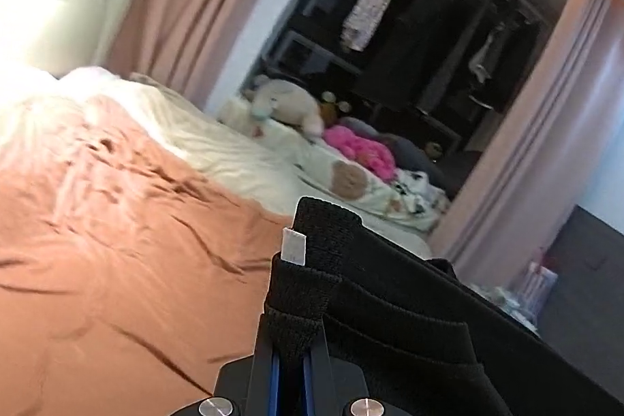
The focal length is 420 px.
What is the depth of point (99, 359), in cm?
51.6
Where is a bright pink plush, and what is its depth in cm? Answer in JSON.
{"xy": [372, 154], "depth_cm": 197.6}
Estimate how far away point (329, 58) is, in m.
2.427
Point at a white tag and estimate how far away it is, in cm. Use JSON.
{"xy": [292, 249], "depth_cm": 11.3}
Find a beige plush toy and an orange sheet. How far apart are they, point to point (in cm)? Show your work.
Beige plush toy: at (285, 101), depth ~ 179.7 cm
Orange sheet: at (43, 277), depth ~ 58.1 cm
Difference in the image plane ~ 71.4 cm
Depth difference = 179.7 - 58.1 = 121.6 cm
Straight-line distance = sqrt(difference in the image plane**2 + depth difference**2) = sqrt(71.4**2 + 121.6**2) = 141.0 cm
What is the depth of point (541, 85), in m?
1.632
